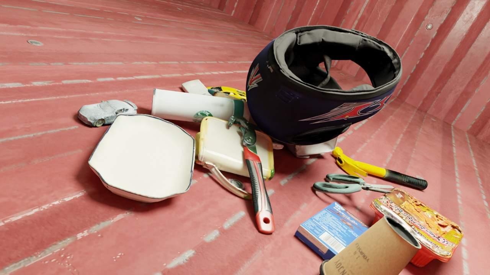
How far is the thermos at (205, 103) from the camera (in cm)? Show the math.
Opposite edges: (151, 103), (249, 115)
Physical size across the view ≈ 22.8 cm
Size in pixels = √((249 − 151)² + (115 − 103)²) = 99 px
Focal length ≈ 350 px
Distance from the camera = focal length × physical size ÷ size in pixels = 350 × 22.8 ÷ 99 = 80.6 cm
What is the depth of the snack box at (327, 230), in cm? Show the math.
Opposite edges: (309, 247), (350, 213)
Physical size across the view ≈ 9.8 cm
Size in pixels = √((350 − 309)² + (247 − 213)²) = 53 px
Distance from the camera = focal length × physical size ÷ size in pixels = 350 × 9.8 ÷ 53 = 64.7 cm
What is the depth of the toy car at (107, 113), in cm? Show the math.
Opposite edges: (79, 118), (136, 105)
Physical size across the view ≈ 11.8 cm
Size in pixels = √((136 − 79)² + (118 − 105)²) = 58 px
Distance from the camera = focal length × physical size ÷ size in pixels = 350 × 11.8 ÷ 58 = 71.2 cm
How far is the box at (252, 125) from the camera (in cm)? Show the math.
Opposite edges: (210, 89), (260, 130)
Physical size across the view ≈ 17.0 cm
Size in pixels = √((260 − 210)² + (130 − 89)²) = 65 px
Distance from the camera = focal length × physical size ÷ size in pixels = 350 × 17.0 ÷ 65 = 91.5 cm
